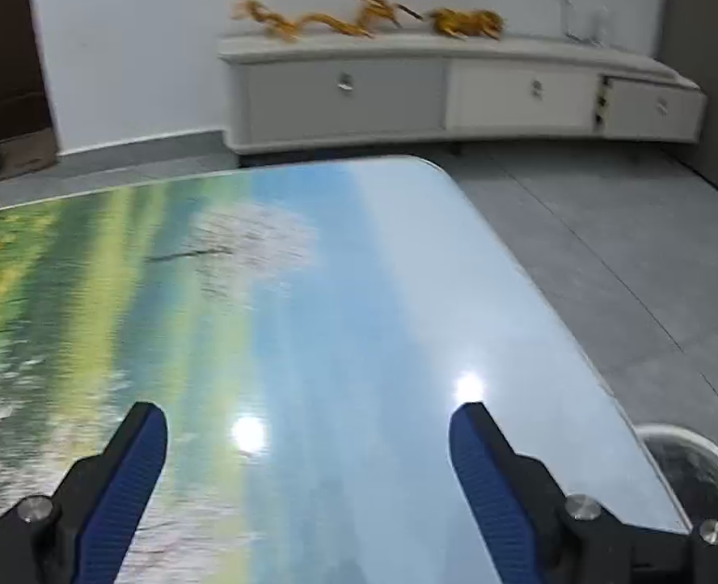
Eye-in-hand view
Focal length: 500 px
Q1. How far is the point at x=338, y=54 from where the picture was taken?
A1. ~1218 mm

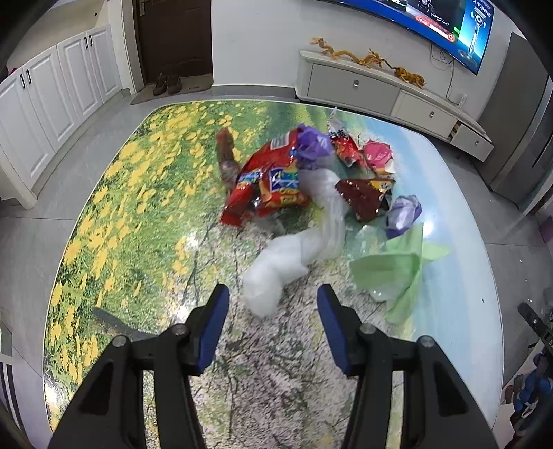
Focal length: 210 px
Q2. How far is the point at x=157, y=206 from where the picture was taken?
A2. ~200 mm

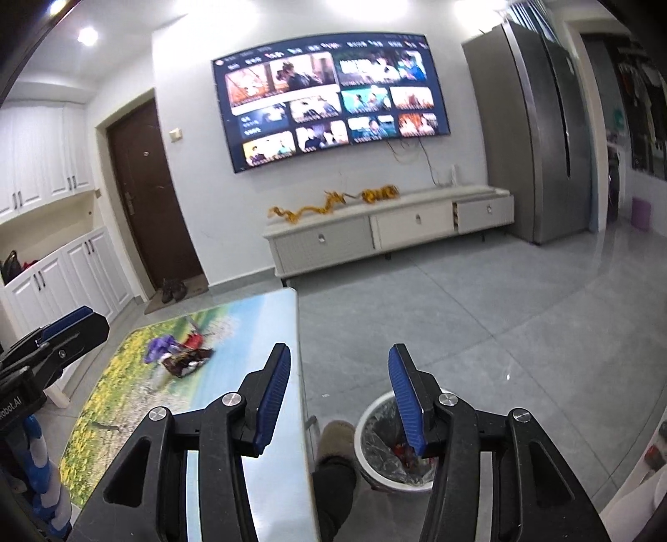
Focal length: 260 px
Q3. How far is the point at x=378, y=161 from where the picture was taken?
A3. ~1643 mm

